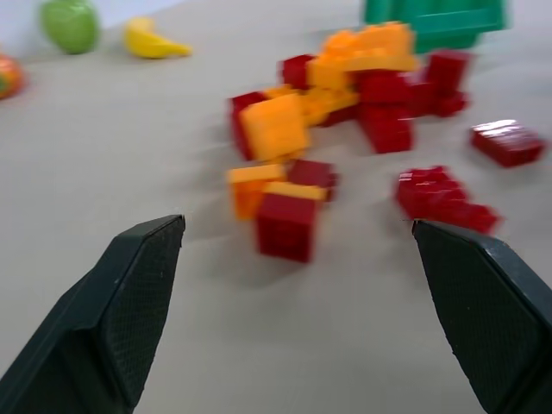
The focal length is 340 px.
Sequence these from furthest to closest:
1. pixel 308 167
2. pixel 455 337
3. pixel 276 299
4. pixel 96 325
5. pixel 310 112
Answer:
pixel 310 112 > pixel 308 167 > pixel 276 299 > pixel 455 337 > pixel 96 325

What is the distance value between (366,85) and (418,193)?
11.6 centimetres

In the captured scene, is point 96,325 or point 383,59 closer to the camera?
point 96,325

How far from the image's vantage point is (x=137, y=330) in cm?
6.9

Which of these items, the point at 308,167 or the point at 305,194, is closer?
the point at 305,194

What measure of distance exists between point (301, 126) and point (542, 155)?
17.7 centimetres

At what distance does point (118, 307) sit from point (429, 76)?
11.97 inches

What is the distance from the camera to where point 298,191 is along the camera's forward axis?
0.593ft

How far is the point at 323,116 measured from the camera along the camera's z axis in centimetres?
28.0

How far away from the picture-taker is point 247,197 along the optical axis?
19.9cm

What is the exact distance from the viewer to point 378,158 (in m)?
0.252

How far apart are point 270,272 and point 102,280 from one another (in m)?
0.122

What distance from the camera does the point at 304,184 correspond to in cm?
21.0

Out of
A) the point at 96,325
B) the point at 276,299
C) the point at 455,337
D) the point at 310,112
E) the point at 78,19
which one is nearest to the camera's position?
the point at 96,325

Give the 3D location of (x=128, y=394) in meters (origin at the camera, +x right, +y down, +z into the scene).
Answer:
(-0.029, 0.036, 0.065)

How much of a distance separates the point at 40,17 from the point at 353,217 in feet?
1.758

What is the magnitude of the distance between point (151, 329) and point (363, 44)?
0.272 m

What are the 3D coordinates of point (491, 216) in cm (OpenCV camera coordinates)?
(10.4, 0.4, 16.2)

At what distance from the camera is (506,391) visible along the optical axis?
0.064m

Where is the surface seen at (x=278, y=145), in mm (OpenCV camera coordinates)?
(2, -43, 230)

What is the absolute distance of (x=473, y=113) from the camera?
0.294 metres

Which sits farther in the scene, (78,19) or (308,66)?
(78,19)

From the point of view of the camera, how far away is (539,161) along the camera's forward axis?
239mm
